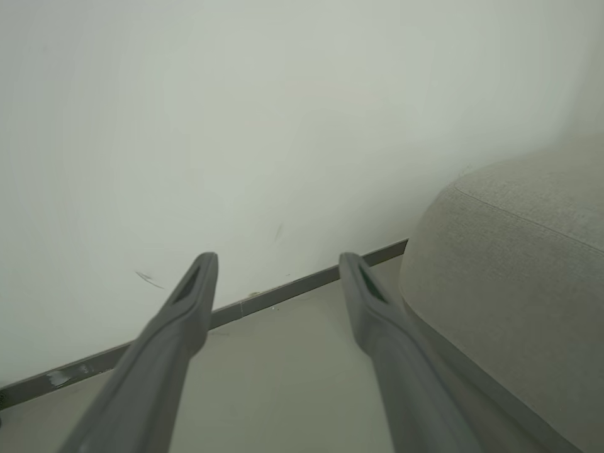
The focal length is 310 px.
What's nearer the camera in this picture, the dark baseboard @ (285,293) or the pale wall @ (134,126)?
The pale wall is nearer the lens.
From the camera, how far is point (53,74)?
Looks like 0.37 m.
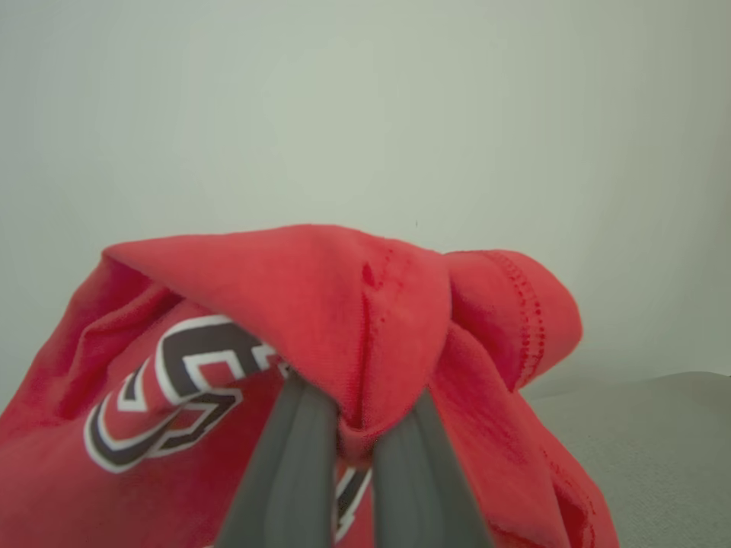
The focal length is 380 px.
What's nearer the camera in this picture, point (707,473) or point (662,118)?
Point (707,473) is nearer the lens.
From the camera, how far is point (317,177)?
Looks like 0.60 m.
